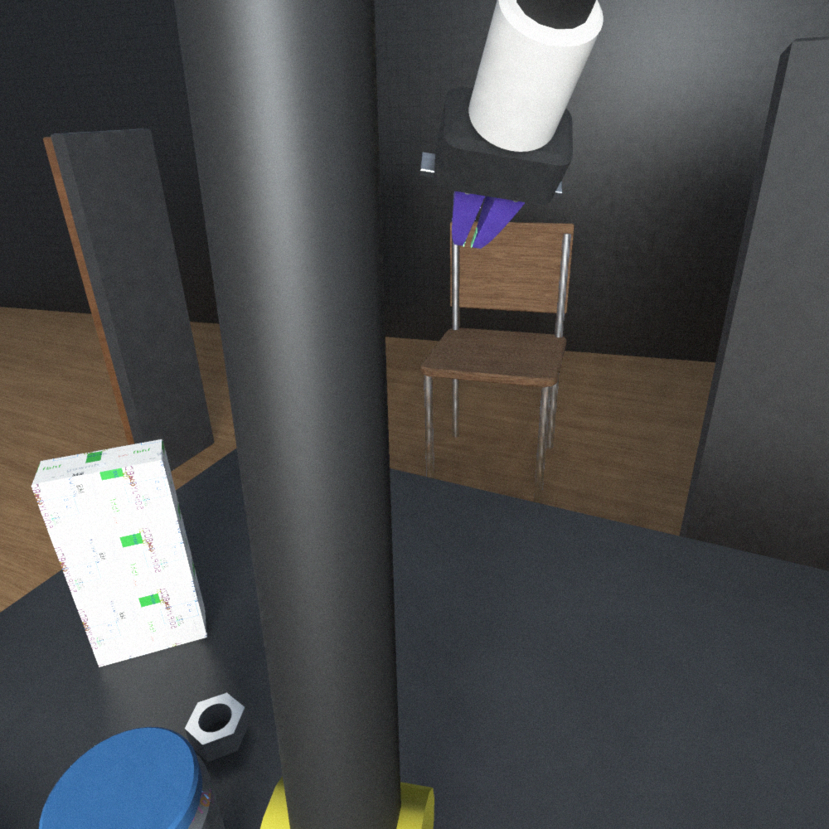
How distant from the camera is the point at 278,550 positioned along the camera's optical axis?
156 millimetres

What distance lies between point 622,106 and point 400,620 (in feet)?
9.312

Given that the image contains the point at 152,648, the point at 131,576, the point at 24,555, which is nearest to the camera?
the point at 131,576

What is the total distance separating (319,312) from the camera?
0.132 meters

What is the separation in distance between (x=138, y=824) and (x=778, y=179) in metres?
1.119

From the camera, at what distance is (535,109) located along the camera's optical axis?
1.120 ft

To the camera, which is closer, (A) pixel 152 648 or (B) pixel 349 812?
(B) pixel 349 812

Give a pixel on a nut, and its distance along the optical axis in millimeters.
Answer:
(210,716), 478 millimeters

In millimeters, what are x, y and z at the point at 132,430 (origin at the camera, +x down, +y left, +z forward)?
(58, 1009, 2171)

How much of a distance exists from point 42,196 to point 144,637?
4269mm

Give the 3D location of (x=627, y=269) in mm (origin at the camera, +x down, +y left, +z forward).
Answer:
(-722, -1061, 3033)

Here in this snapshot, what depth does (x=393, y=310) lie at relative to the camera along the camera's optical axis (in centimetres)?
350.6

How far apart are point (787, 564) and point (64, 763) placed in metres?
0.679

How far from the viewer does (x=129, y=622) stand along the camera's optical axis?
20.70 inches

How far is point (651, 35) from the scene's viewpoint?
8.490 feet

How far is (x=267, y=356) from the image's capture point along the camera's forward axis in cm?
13.5

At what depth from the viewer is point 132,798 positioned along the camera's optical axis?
316 mm

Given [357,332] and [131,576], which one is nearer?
[357,332]
